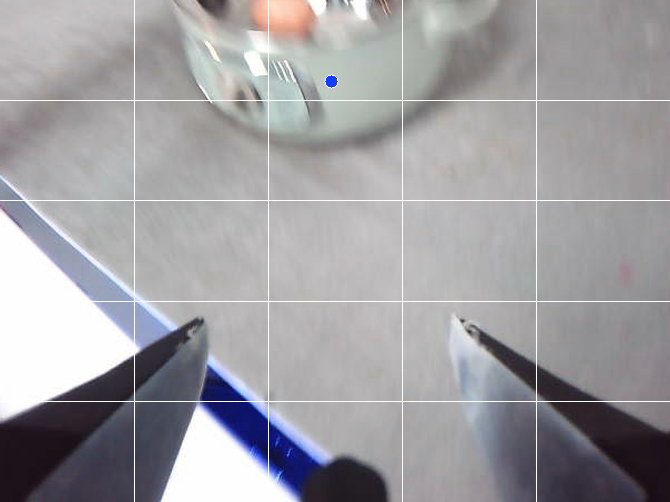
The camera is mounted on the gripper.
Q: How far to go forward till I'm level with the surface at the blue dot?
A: 28.6 cm
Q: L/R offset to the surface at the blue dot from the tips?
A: 0.6 cm left
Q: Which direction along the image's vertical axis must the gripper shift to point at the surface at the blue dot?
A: up
